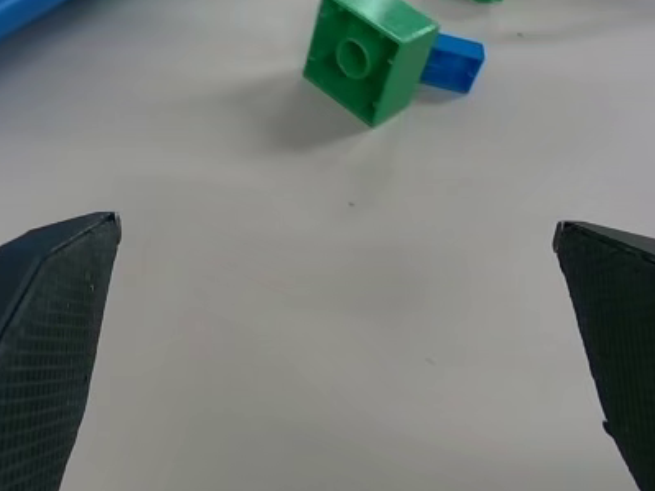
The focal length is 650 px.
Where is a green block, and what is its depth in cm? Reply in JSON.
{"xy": [371, 40], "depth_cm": 19.6}
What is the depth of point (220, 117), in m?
0.203
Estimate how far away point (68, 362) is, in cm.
8.0
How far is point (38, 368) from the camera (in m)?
0.071
